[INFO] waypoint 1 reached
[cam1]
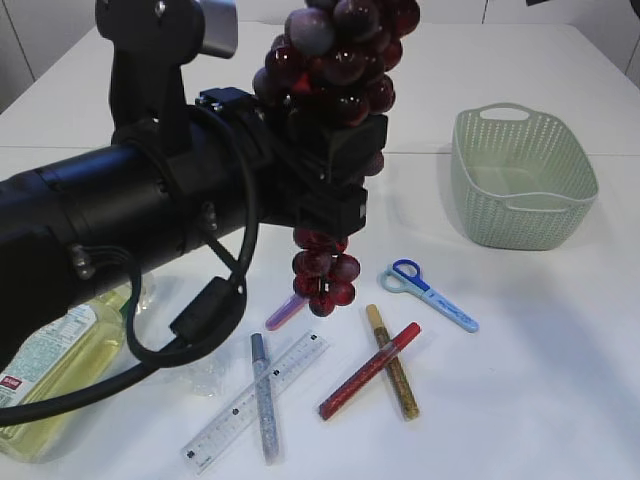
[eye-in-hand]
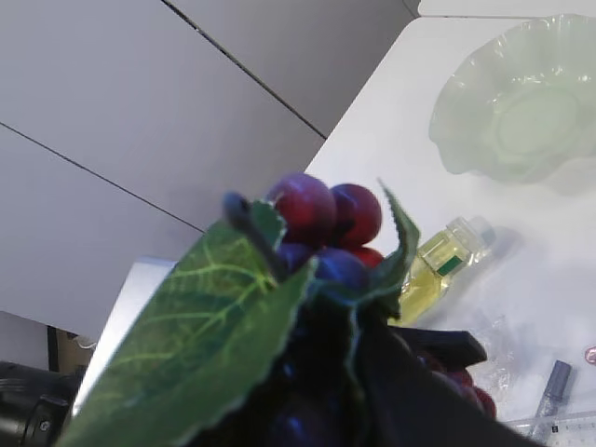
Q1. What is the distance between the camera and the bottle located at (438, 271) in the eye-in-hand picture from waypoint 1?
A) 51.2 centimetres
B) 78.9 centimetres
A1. A)

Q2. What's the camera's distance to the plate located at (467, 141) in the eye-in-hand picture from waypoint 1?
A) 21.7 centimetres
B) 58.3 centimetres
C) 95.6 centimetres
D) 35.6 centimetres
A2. B)

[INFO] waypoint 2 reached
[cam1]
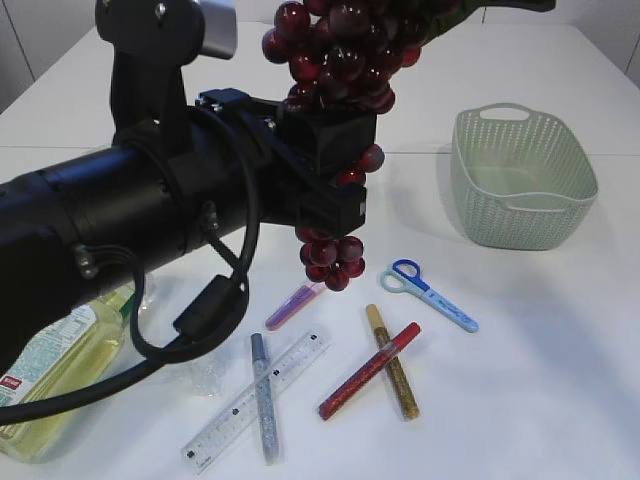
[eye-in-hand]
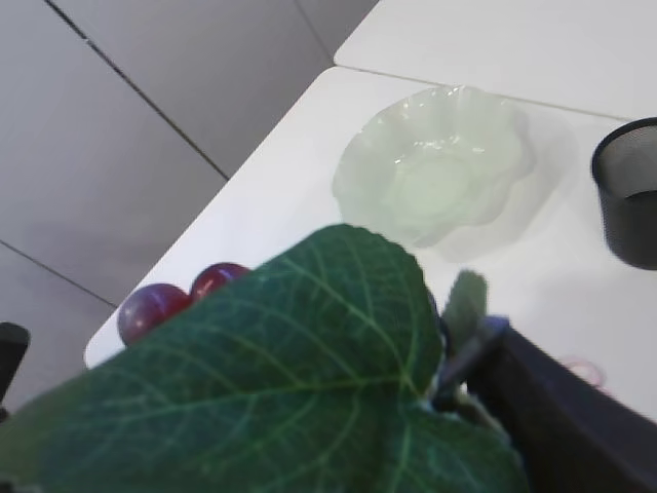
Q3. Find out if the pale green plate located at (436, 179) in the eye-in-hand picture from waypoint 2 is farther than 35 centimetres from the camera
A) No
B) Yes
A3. B)

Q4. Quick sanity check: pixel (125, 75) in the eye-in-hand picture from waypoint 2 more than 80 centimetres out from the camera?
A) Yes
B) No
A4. A)

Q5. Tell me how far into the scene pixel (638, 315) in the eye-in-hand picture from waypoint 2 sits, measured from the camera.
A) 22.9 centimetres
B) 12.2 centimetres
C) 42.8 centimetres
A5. C)

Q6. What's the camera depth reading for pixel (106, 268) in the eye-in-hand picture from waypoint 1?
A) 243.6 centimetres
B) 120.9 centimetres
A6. B)

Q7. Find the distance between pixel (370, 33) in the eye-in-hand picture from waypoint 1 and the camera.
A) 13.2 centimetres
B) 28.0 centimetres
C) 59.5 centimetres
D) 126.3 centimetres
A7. D)

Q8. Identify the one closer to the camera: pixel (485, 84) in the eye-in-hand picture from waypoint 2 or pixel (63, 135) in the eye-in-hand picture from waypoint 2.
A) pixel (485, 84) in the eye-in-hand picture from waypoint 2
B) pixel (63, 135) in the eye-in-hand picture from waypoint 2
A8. A)

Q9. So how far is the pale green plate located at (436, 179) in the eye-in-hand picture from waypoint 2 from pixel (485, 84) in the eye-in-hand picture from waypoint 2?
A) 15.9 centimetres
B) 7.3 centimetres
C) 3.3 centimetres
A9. A)

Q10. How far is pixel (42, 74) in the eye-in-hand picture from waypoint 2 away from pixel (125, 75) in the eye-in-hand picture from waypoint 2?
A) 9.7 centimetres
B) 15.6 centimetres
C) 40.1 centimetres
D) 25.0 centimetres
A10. B)

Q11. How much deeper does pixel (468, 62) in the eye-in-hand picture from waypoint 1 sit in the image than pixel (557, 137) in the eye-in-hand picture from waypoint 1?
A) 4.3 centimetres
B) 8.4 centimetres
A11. B)

